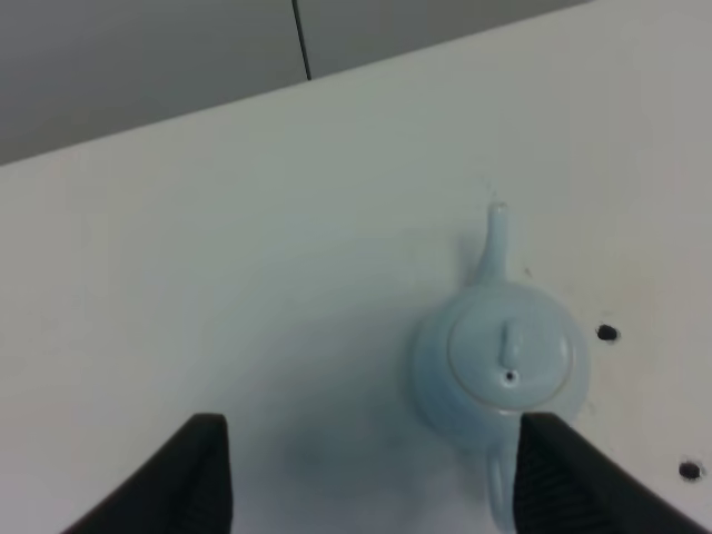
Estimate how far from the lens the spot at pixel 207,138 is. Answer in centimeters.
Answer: 39.0 centimeters
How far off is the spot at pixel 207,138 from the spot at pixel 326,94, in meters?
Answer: 0.074 meters
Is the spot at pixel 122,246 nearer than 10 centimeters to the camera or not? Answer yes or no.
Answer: No
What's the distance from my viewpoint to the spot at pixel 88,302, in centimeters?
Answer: 35.6 centimeters
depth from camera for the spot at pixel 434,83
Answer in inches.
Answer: 15.5 inches
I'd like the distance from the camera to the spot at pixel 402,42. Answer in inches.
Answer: 20.1 inches
